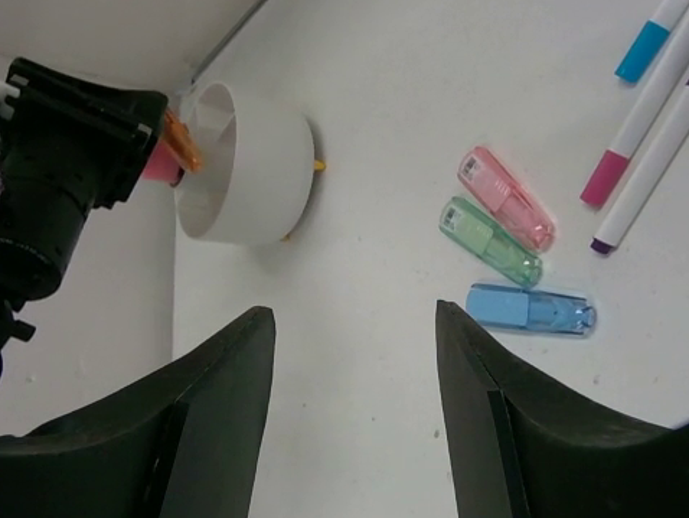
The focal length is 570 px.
Operator: how far away is the spot at pixel x=567, y=191 from the camera in this shot
No need to be exact. Tell me briefly.
Robot: Depth: 322 mm.
Operator: More than 270 mm between the camera and the spot at pixel x=456, y=414? True or false?
Robot: false
Operator: checking depth order, the spot at pixel x=54, y=443 or the spot at pixel x=13, y=201 nearer the camera? Answer in a sentence.
Robot: That would be the spot at pixel x=54, y=443.
Operator: What's the depth to the spot at pixel x=672, y=361? No need to be exact. Answer in a sentence.
Robot: Its depth is about 267 mm.
Operator: Give me the range from the camera to the spot at pixel x=116, y=49. No need to be exact. Answer in a sentence.
Robot: Its depth is about 826 mm.
Operator: How far from the spot at pixel x=567, y=191 is the spot at pixel x=13, y=201? No need to be exact. Tell me briefly.
Robot: Somewhere around 314 mm.
